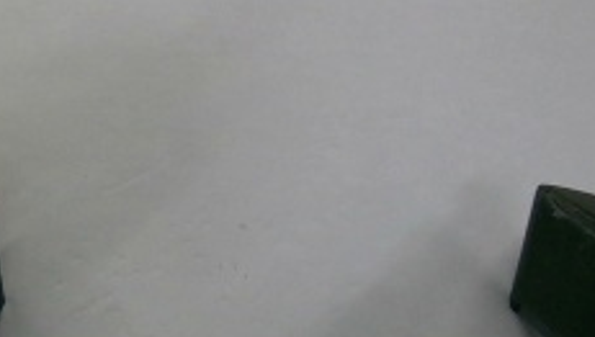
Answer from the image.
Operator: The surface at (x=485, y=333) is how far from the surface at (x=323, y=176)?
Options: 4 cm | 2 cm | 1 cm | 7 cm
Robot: 4 cm
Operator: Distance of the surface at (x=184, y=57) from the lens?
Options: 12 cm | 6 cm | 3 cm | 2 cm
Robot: 12 cm
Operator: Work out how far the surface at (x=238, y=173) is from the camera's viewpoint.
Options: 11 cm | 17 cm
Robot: 11 cm
